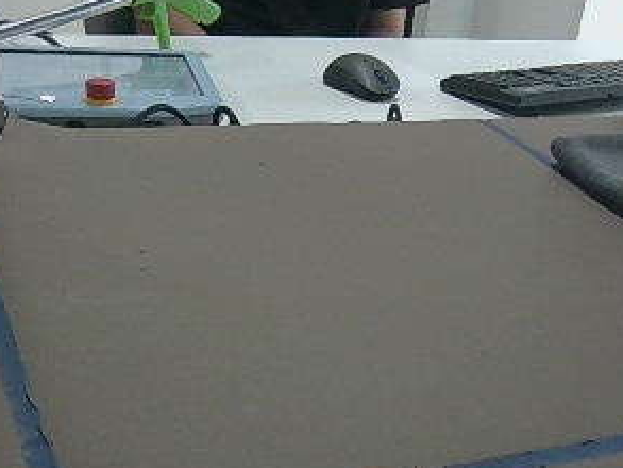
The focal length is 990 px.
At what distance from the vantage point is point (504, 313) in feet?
1.602

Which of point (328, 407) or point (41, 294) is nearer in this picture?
point (328, 407)

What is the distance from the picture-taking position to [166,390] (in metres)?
0.391

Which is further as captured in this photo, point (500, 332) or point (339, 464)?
point (500, 332)

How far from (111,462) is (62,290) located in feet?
0.435

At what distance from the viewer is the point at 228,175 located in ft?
2.029

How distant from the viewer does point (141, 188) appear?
1.916ft

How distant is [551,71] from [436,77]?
15.4cm

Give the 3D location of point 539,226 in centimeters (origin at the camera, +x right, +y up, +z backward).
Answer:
(13.7, 0.4, -59.9)

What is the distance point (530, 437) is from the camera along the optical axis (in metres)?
0.389

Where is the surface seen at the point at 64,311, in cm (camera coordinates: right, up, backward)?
(-11.0, -3.5, -43.9)

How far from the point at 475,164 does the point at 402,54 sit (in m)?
0.787

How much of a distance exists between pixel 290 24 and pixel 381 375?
129.7 cm

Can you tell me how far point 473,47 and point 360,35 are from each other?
0.271 m

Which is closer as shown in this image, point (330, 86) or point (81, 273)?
point (81, 273)

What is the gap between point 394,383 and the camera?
41.5 cm

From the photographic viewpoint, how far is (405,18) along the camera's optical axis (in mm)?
1805

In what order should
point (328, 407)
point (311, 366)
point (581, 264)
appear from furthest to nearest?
1. point (581, 264)
2. point (311, 366)
3. point (328, 407)

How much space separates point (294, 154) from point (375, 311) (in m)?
0.222

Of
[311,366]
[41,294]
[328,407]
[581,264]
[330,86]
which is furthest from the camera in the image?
[330,86]

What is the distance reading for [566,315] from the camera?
493mm

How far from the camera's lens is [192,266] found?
497 mm

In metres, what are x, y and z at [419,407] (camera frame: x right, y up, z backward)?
(0.044, -0.071, -0.400)
